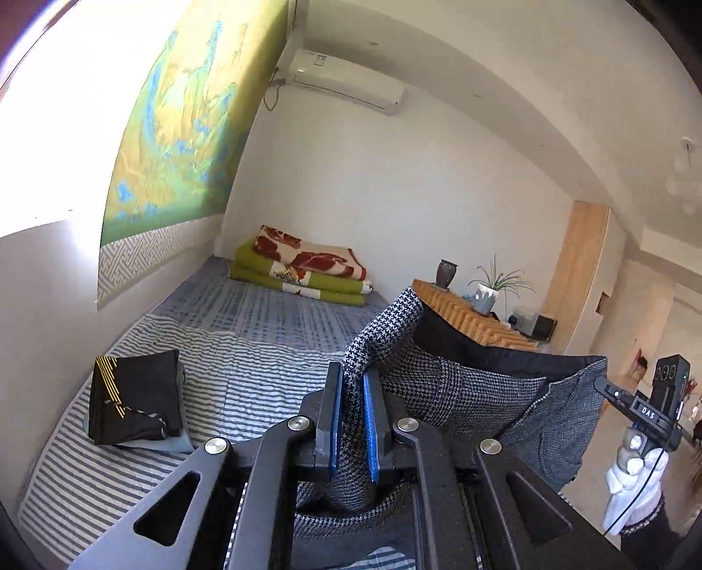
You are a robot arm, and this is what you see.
what depth is the spot at pixel 219,251 at
Report lengths in feet.
6 ft.

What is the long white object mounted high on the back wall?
It is an air conditioner.

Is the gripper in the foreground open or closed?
Nearly closed, pinching fabric

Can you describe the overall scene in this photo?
This is a bright bedroom with white walls, a bed and a wooden cabinet with a potted plant on it. Folded bedding and folded clothes lie on the bed, and an air conditioner is mounted high on the wall. In the foreground, grippers are handling a dark patterned garment.

Checking: how far is the striped bed seen at 245,364 from my camera right now, in feet?
3 ft.

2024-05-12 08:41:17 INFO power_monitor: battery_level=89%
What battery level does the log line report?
89%

